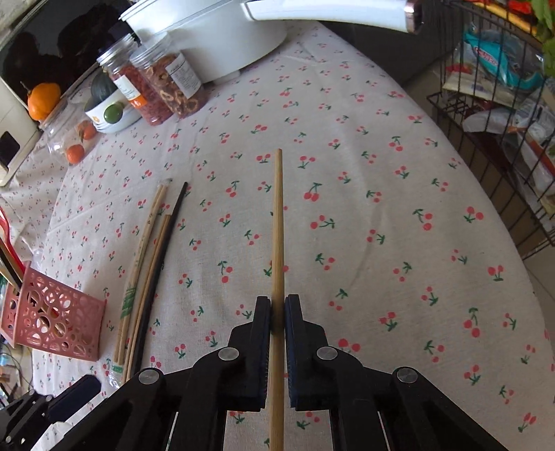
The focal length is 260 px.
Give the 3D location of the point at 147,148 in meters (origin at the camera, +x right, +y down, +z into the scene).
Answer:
(-0.186, -0.121, 0.319)

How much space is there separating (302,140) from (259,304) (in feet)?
0.60

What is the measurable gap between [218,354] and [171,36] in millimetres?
359

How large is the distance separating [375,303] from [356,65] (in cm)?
28.6

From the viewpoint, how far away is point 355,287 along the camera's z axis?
16.1 cm

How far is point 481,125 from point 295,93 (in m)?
0.27

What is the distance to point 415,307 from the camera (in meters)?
0.14

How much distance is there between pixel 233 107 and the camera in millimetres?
296

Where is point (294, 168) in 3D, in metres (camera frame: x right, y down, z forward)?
(0.013, -0.058, 0.222)

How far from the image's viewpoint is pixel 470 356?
0.366 ft

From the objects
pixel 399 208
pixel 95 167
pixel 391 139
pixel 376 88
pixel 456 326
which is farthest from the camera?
pixel 95 167

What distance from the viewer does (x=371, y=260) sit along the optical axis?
6.53 inches

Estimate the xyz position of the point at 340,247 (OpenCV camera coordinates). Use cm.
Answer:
(4.2, 1.0, 17.7)

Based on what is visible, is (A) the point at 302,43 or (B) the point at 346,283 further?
(A) the point at 302,43

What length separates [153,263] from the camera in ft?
0.72

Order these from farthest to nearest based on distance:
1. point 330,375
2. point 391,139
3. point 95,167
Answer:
point 95,167
point 391,139
point 330,375

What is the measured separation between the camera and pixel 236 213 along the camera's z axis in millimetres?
220

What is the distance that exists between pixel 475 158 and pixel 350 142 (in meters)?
0.26

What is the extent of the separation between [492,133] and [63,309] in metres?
0.55

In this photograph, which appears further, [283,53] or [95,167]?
[95,167]

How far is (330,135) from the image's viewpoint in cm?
22.7

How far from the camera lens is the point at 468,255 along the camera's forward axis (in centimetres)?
14.0

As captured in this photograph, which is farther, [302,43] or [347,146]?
[302,43]
